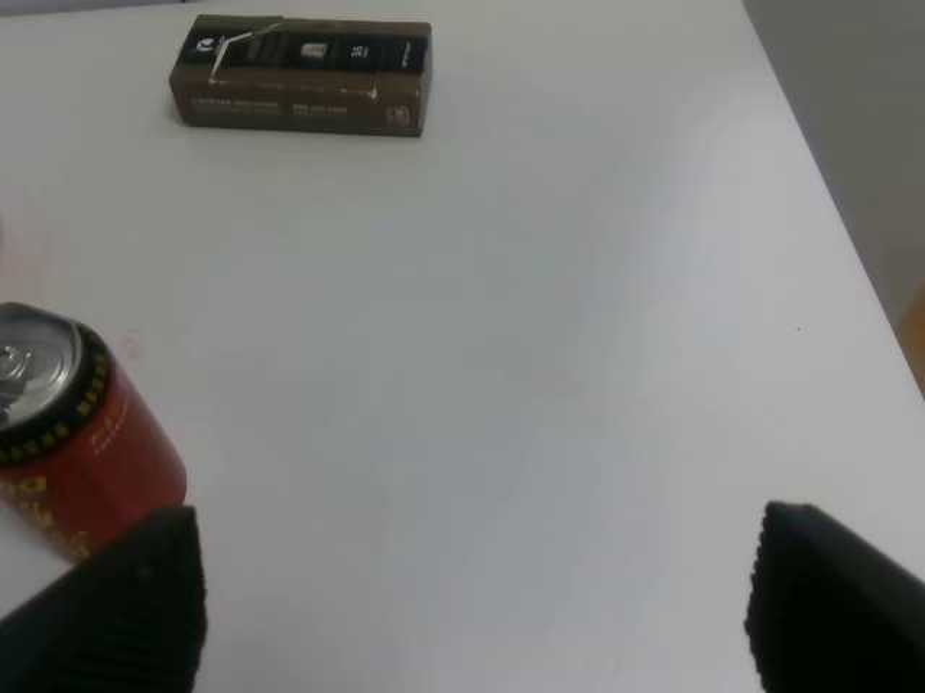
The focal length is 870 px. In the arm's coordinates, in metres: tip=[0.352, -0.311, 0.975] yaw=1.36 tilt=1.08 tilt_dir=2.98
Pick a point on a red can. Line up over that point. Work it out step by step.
Red can: at (59, 433)
Going straight down, the gripper lands: below the image
Offset right in the image ≈ -0.156 m
Offset up in the image ≈ 0.121 m
Image right, in the arm's axes = (cos(yaw), sin(yaw)) = (cos(1.36), sin(1.36)) = (0.209, 0.978)
Image up, in the arm's axes = (-sin(yaw), cos(yaw)) = (-0.978, 0.209)
Move = offset right × image right + offset up × image up = -0.156 × (0.209, 0.978) + 0.121 × (-0.978, 0.209) = (-0.151, -0.127) m
New position = tip + move = (0.352, -0.311) + (-0.151, -0.127) = (0.201, -0.438) m
Length of the move = √((-0.151)² + (-0.127)²) = 0.197 m
Lined up already (within 0.02 m)? 0.197 ≥ 0.02, so no
